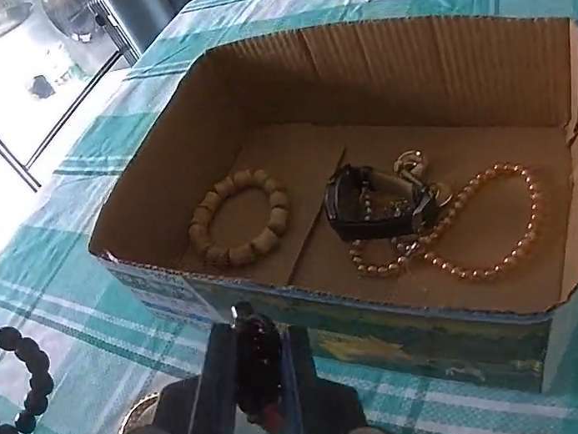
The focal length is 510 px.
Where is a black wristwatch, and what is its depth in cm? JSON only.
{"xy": [345, 214], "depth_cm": 32.1}
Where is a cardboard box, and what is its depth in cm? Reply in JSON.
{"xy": [474, 93], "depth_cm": 33.1}
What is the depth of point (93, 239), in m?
0.326
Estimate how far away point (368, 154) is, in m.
0.381
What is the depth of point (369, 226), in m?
0.305
